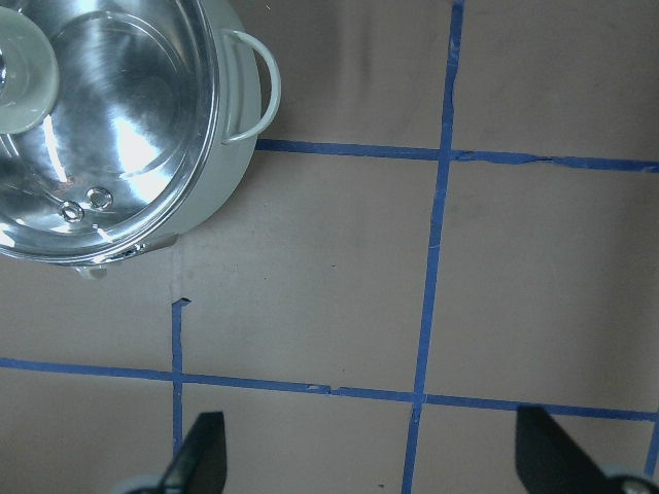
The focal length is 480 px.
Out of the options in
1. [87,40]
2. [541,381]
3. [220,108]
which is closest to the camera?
[220,108]

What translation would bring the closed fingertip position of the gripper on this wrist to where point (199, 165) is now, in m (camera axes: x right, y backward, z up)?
(-0.099, -0.149, 0.111)

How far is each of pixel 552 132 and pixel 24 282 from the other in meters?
0.524

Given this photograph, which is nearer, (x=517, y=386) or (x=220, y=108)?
(x=220, y=108)

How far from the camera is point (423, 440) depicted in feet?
1.576

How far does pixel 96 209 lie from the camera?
391mm

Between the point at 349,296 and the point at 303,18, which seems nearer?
the point at 303,18

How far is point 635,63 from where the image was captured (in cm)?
39.8

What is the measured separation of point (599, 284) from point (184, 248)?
390mm

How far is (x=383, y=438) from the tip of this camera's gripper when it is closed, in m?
0.354

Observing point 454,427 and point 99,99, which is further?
point 454,427

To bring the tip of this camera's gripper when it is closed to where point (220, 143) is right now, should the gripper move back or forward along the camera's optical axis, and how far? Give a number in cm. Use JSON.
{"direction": "forward", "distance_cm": 15.4}

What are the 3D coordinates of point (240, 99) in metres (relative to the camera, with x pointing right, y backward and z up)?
(-0.065, -0.322, 0.098)

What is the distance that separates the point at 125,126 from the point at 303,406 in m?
0.312

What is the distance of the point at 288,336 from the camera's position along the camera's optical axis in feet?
1.537

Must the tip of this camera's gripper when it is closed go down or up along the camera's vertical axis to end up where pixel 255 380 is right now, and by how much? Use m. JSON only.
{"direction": "down", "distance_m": 0.078}

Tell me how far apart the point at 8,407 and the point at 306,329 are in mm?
337

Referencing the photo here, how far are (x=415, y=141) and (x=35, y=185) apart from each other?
1.049 ft

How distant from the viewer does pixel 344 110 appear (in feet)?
1.386

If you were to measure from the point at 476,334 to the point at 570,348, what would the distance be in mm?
90

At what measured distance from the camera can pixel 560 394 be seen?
1.513 feet

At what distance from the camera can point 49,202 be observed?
0.381 meters

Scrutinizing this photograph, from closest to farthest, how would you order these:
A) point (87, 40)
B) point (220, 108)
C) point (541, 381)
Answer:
point (220, 108) < point (87, 40) < point (541, 381)

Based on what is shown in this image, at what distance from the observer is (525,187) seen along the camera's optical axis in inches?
16.73

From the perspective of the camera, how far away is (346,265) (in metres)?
0.450

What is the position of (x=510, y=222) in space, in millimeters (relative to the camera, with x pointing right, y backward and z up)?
(158, -432, 19)

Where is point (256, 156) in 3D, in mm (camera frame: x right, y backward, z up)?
(-72, -436, 80)
